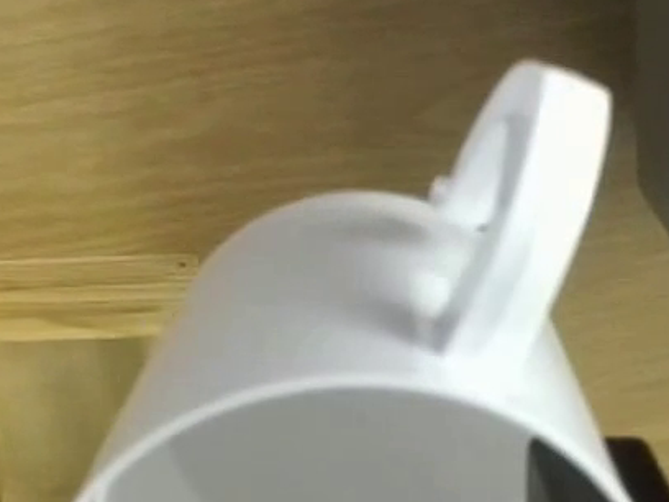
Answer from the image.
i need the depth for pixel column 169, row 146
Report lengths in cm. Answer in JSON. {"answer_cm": 54}
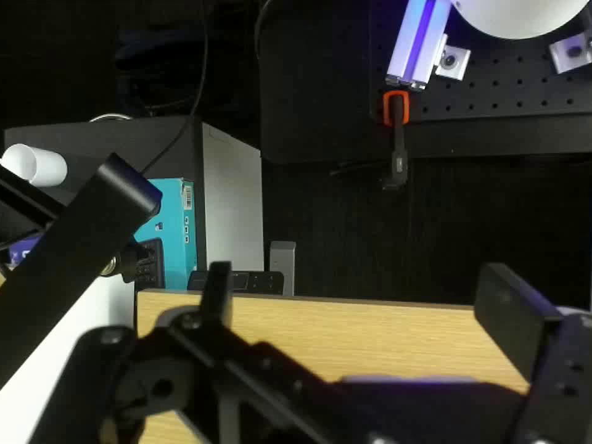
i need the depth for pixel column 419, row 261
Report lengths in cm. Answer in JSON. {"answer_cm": 129}
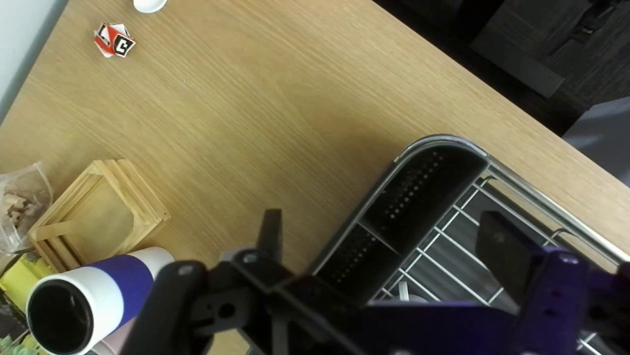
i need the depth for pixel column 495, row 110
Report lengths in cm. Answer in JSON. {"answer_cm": 42}
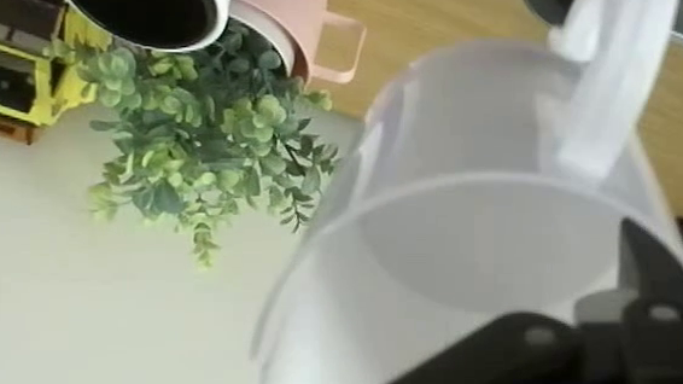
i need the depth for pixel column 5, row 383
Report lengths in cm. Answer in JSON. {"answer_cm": 78}
